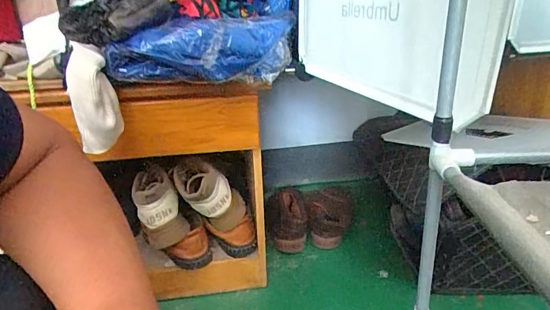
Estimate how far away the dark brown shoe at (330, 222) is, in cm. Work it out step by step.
Edges: (330, 187), (330, 249)
Real span parallel to the image plane ≈ 17.0 cm
Apparent span = 249 - 187 = 62 px
Focal length ≈ 400 px
Depth = focal length * real span / apparent span = 400 * 17.0 / 62 = 109.7 cm
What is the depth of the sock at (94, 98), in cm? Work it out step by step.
Edges: (75, 41), (105, 152)
Real span parallel to the image plane ≈ 16.9 cm
Apparent span = sqrt((105 - 75)^2 + (152 - 41)^2) = 115 px
Depth = focal length * real span / apparent span = 400 * 16.9 / 115 = 58.8 cm
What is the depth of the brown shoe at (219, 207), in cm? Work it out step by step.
Edges: (183, 159), (254, 252)
Real span parallel to the image plane ≈ 24.4 cm
Apparent span = sqrt((254 - 183)^2 + (252 - 159)^2) = 117 px
Depth = focal length * real span / apparent span = 400 * 24.4 / 117 = 83.4 cm
